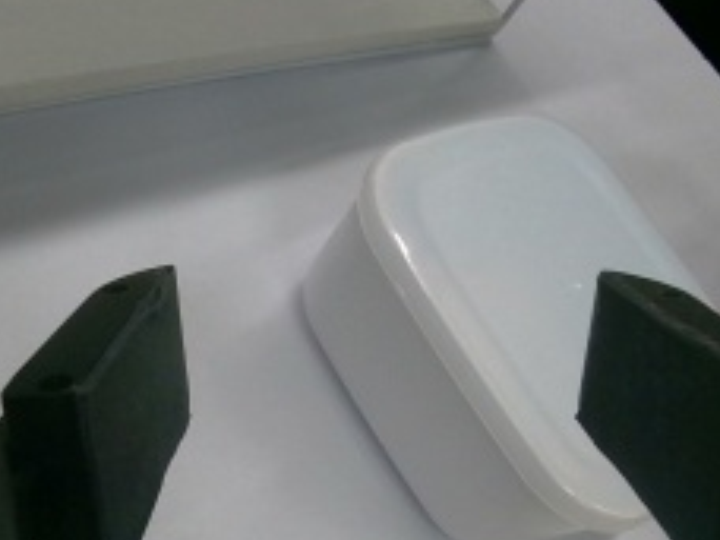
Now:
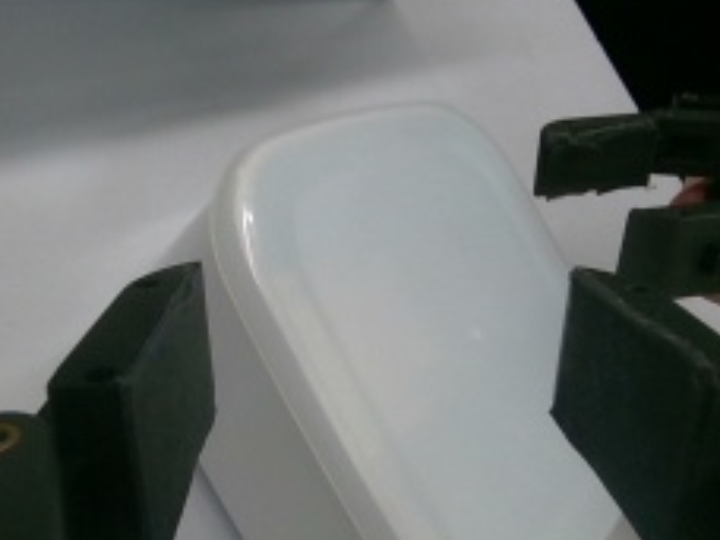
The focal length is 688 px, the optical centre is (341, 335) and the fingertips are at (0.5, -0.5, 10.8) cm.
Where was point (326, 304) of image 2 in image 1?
[452, 263]
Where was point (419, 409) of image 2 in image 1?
[536, 345]
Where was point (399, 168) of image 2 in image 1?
[504, 164]
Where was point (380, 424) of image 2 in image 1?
[503, 353]
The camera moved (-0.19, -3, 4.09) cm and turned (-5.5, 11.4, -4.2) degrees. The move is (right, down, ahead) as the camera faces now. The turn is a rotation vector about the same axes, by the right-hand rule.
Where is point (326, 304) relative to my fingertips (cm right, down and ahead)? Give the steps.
In image 1: (452, 263)
Lens distortion: small
Without the rotation = (452, 263) rotated by (5.5, -11.4, 4.2) degrees = (322, 200)
Shift in y = 200 - 304 = -104 px
Pixels from centre = 200 - 335 = -135 px
Depth = (focal length * move down - pixels from centre * move ahead) / shift = (688 * (-3) - (-135) * 4.09) / (-104) = (-2064 - (-552.15)) / (-104) = -1511.85 / (-104) = 14.5 cm
Right of the camera = (x - centre x) * depth / focal length = (326 - 341) * 14.5 / 688 = -0.3 cm
Down from the camera = (y - centre y) * depth / focal length = (304 - 335) * 14.5 / 688 = -0.7 cm
From the fingertips = (right, down, depth) - fingertips = (-0.3, -0.7, 14.5) - (0.5, -0.5, 10.8) = (-0.8, -0.2, 3.7) cm
Would closing now pinch that exact spot? no
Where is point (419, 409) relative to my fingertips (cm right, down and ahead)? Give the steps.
In image 1: (536, 345)
Lens distortion: small
Without the rotation = (536, 345) rotated by (5.5, -11.4, 4.2) degrees = (396, 288)
Shift in y = 288 - 409 = -121 px
Pixels from centre = 288 - 335 = -47 px
Depth = (focal length * move down - pixels from centre * move ahead) / shift = (688 * (-3) - (-47) * 4.09) / (-121) = (-2064 - (-192.23)) / (-121) = -1871.77 / (-121) = 15.5 cm
Right of the camera = (x - centre x) * depth / focal length = (419 - 341) * 15.5 / 688 = 1.8 cm
Down from the camera = (y - centre y) * depth / focal length = (409 - 335) * 15.5 / 688 = 1.7 cm
From the fingertips = (right, down, depth) - fingertips = (1.8, 1.7, 15.5) - (0.5, -0.5, 10.8) = (1.3, 2.2, 4.7) cm
Would closing now pinch that exact spot? no
